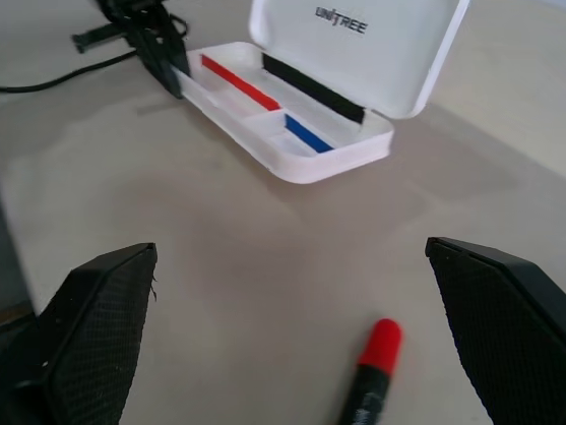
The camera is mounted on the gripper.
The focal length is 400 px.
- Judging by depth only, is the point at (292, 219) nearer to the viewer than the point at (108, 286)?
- nope
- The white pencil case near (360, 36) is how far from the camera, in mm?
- 311 mm
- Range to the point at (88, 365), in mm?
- 62 mm
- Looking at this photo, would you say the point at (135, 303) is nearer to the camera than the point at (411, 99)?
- yep
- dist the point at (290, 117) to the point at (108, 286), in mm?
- 285 mm
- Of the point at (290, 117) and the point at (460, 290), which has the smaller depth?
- the point at (460, 290)
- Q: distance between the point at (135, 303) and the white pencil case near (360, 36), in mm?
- 288 mm
